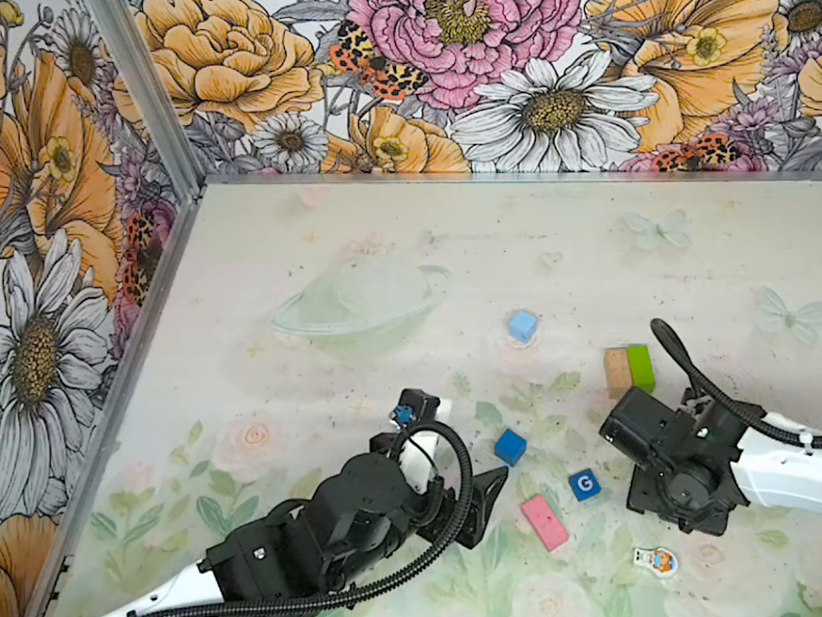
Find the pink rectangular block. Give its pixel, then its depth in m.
(540, 514), 0.860 m
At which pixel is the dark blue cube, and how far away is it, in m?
(510, 447), 0.910 m
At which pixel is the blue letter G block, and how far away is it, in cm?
(584, 483), 88.4 cm
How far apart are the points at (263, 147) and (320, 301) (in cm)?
32.5
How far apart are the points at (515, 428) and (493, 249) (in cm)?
30.7
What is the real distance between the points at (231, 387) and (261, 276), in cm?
19.6
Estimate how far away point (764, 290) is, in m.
1.094
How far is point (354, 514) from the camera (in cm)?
56.2
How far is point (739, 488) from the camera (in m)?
0.594
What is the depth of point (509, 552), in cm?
84.4
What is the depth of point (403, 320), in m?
1.060
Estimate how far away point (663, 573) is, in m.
0.817
